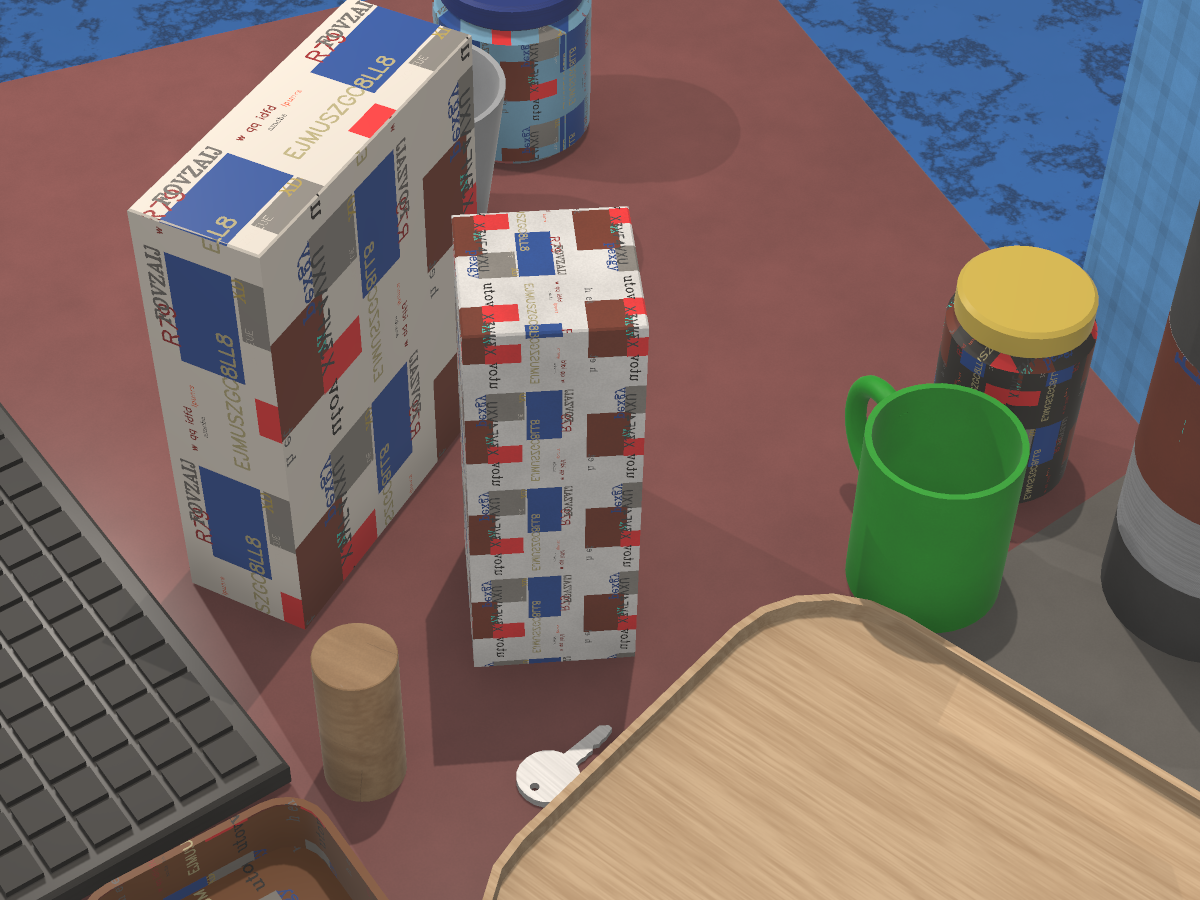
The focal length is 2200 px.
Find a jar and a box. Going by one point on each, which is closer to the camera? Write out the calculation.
Jar: at (1024, 347), depth: about 94.7 cm
Box: at (551, 431), depth: about 85.0 cm
Compare the depths: 85.0 < 94.7
Closer: box
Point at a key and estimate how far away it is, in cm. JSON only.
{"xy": [556, 768], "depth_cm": 90.7}
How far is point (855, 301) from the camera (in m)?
1.12
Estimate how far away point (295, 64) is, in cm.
89.3
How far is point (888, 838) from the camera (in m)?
0.89
